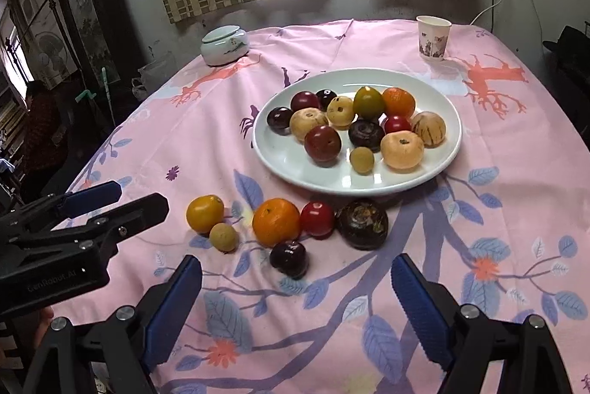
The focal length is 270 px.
Would `dist(the paper cup) < dist(the small red tomato seen at (317, 218))` evaluate to true, with dist measured from the camera?
A) no
B) yes
=> A
Would the small red tomato seen at (317, 218) take up less of the picture if it were relocated to the paper cup's position?
A) yes
B) no
=> A
If the small red tomato seen at (317, 218) and the paper cup swapped places, on which side of the paper cup would the small red tomato seen at (317, 218) then be in the image, left or right?
A) right
B) left
=> A
Reading the scene right to left like a line of text, which comes first, the small red tomato seen at (317, 218) or the paper cup?
A) the small red tomato
B) the paper cup
=> B
